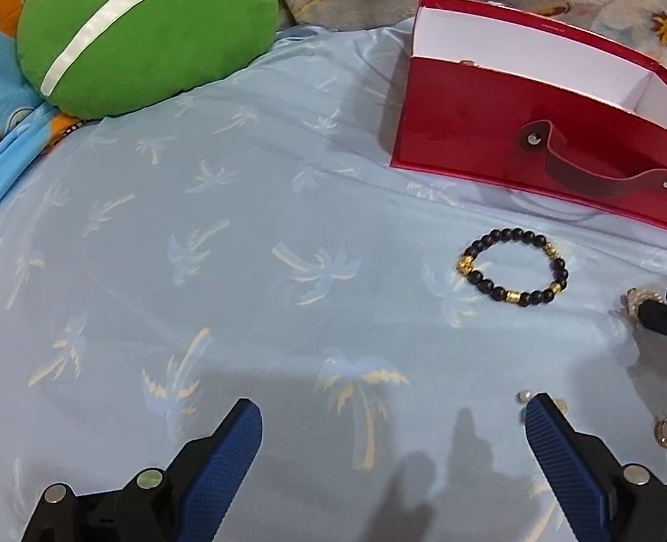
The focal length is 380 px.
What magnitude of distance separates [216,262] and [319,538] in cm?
15.7

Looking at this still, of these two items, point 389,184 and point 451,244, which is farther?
point 389,184

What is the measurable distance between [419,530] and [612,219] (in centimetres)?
27.3

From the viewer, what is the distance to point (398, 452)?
14.4cm

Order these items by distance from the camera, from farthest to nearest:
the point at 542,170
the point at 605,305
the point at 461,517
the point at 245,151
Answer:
1. the point at 245,151
2. the point at 542,170
3. the point at 605,305
4. the point at 461,517

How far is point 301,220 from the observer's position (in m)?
0.238

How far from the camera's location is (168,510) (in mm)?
64

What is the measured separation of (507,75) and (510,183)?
0.304ft

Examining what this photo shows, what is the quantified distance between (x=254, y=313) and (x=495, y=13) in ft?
1.395

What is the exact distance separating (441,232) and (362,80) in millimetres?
238

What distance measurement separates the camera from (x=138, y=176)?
284 mm

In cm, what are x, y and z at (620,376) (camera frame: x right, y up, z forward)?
(15.5, -5.7, 15.7)

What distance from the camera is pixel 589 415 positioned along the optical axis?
0.478 feet

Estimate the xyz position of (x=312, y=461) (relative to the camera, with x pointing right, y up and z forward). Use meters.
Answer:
(-0.011, -0.078, 0.143)

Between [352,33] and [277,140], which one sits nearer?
[277,140]

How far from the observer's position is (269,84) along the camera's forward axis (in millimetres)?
379

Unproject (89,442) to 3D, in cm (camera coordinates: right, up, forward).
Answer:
(-12.5, -8.0, 14.4)

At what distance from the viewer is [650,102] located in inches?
12.83

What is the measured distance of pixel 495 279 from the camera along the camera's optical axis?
0.667ft

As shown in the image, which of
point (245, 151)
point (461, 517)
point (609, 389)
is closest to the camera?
point (461, 517)

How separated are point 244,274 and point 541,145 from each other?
21.8cm

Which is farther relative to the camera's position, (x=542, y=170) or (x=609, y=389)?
(x=542, y=170)

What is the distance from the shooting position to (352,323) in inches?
7.39
